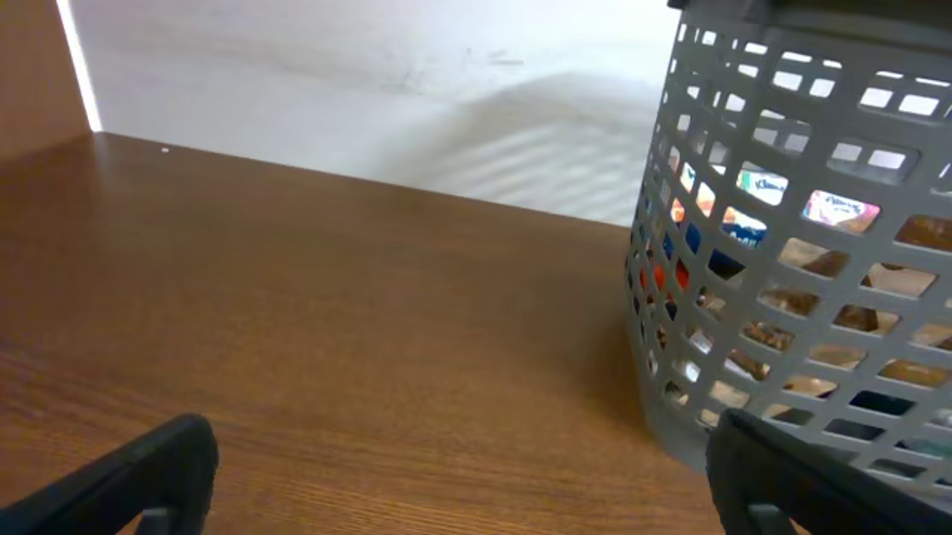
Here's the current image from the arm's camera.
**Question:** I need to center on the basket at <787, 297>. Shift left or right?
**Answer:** Right.

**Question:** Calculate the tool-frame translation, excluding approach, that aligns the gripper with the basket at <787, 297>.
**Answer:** 15.0 centimetres right, 4.2 centimetres down.

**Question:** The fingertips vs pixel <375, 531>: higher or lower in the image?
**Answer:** Higher.

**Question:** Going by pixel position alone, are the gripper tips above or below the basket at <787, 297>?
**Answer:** Below.

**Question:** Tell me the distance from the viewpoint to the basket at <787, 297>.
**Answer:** 23.0 centimetres.

